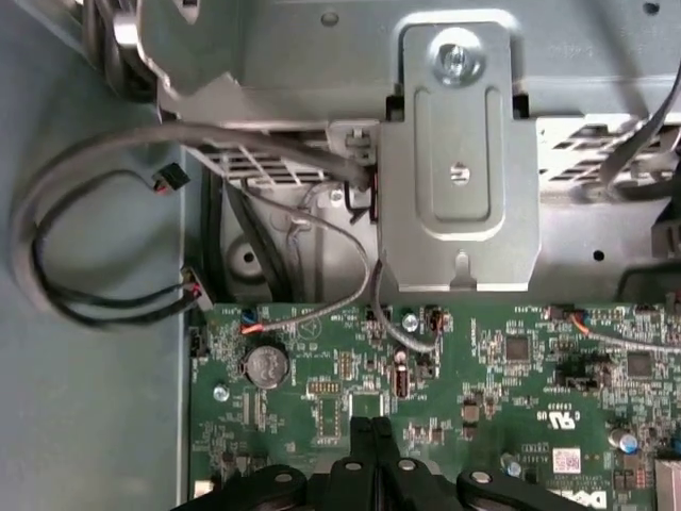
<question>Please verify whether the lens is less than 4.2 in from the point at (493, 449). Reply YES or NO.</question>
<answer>NO.</answer>
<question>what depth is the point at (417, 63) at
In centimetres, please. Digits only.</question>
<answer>13.2</answer>
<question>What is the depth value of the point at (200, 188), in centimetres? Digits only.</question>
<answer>22.7</answer>
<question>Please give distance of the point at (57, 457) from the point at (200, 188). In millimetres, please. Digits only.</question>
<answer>142</answer>
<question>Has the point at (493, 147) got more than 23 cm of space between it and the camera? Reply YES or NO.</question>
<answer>NO.</answer>
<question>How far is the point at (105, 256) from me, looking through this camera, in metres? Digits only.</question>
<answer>0.145</answer>
